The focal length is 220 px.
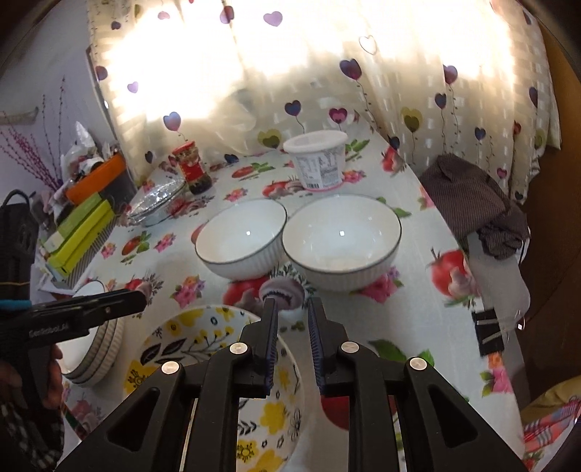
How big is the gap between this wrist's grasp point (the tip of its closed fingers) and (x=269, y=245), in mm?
102

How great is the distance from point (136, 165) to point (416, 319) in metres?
0.81

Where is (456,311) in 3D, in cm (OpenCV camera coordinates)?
(16.8, 6.5, 17.4)

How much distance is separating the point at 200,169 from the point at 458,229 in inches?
26.10

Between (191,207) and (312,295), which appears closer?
(312,295)

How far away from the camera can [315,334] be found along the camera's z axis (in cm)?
8.9

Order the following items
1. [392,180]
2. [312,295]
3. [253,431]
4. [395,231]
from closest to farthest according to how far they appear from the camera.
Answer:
[253,431]
[395,231]
[312,295]
[392,180]

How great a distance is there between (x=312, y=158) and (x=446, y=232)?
235 millimetres

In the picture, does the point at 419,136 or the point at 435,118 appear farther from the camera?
the point at 419,136

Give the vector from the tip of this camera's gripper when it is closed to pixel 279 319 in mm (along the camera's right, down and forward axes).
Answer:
(-12, 40, 98)

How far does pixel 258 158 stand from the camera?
628mm

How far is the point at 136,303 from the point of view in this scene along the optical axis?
5.93 inches

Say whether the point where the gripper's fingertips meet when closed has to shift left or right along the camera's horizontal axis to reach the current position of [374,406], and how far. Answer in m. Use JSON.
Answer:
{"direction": "right", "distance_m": 0.023}

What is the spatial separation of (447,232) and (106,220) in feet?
2.88

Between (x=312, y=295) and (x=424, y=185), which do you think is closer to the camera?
(x=312, y=295)

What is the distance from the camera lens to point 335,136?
35.6cm

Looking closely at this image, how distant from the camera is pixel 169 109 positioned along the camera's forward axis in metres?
0.51

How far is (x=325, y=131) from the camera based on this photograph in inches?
15.45

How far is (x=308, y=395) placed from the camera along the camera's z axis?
0.532 feet

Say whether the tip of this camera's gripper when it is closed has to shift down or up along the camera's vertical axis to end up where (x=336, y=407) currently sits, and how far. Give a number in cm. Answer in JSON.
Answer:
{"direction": "down", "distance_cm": 9.6}

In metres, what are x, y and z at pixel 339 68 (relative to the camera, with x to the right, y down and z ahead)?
(0.130, -0.472, 0.439)

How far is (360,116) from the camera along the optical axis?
0.49m

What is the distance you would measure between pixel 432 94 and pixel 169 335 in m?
0.72

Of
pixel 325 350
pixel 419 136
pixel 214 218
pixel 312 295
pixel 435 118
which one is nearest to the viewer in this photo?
pixel 325 350

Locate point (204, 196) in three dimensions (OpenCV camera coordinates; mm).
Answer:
(-212, -126, 518)

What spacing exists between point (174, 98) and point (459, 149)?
35.40 inches

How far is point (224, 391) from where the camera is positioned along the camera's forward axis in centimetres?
5.5
